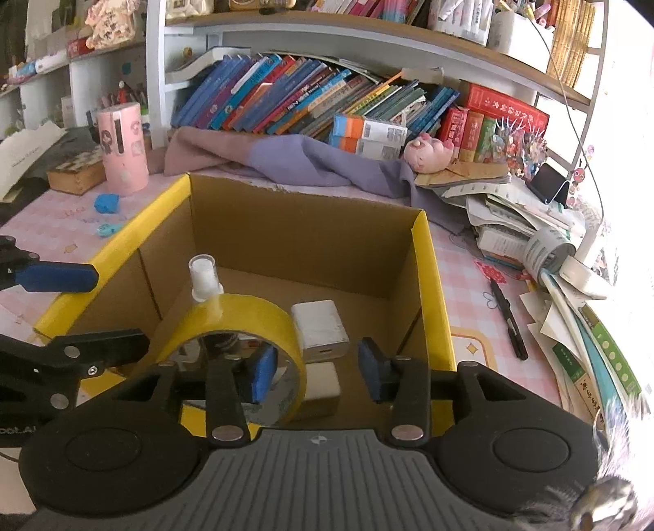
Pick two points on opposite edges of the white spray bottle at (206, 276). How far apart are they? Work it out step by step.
Real size ≈ 1.7 cm
Edges: (191, 281), (217, 273)
Size in the image = √((217 − 191)² + (281 − 273)²) = 27 px
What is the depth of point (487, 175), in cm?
46.9
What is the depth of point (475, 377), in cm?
7.5
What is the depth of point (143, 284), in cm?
24.1
